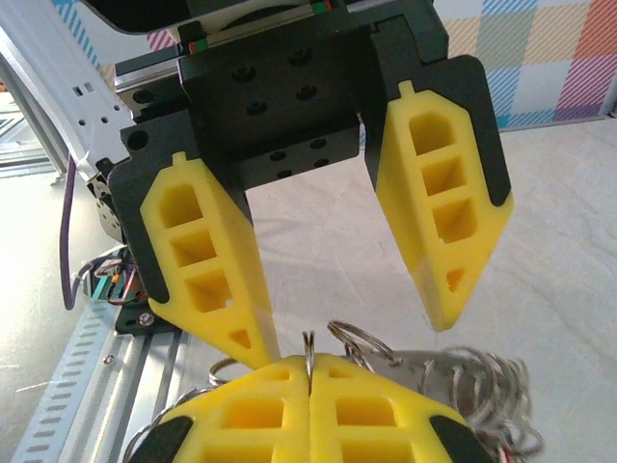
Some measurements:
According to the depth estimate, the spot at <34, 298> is 0.440 metres from the camera.
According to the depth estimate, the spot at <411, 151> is 0.098 metres from the camera.
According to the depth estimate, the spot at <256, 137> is 0.131 metres from the camera.
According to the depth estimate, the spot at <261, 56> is 0.102 metres from the camera.
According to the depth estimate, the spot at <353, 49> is 0.107 metres from the camera.
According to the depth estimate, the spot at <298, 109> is 0.123 metres from the camera.
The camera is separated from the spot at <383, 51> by 0.100 metres.
